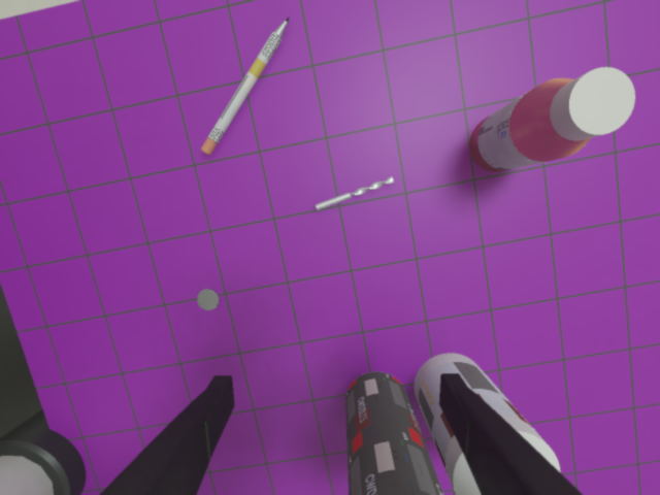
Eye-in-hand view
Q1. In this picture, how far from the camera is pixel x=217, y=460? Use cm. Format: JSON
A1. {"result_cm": 27.7}

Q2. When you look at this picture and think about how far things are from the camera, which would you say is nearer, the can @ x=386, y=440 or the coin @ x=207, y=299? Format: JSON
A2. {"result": "can"}

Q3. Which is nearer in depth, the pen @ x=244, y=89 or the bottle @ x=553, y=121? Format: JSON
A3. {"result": "bottle"}

